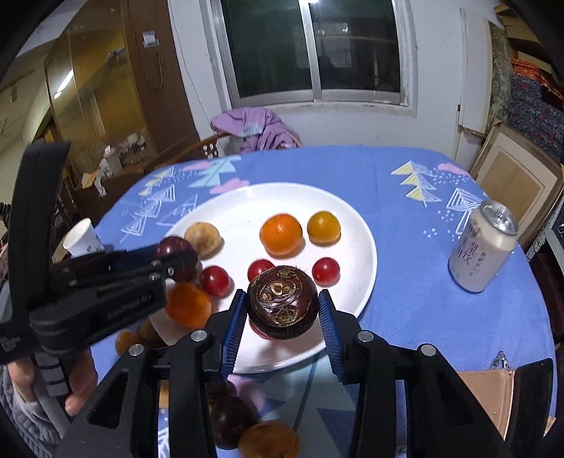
The location of the white oval plate at (239, 212): how do I move the orange-brown round fruit at (281, 234) there, using the camera's left/right, up/down and forward/back? I need it in cm. Answer: 6 centimeters left; 3 centimeters up; 9 centimeters forward
Based on the image, is the orange-brown round fruit at (281, 234) more than 2 centimeters across? Reply YES or NO. Answer: YES
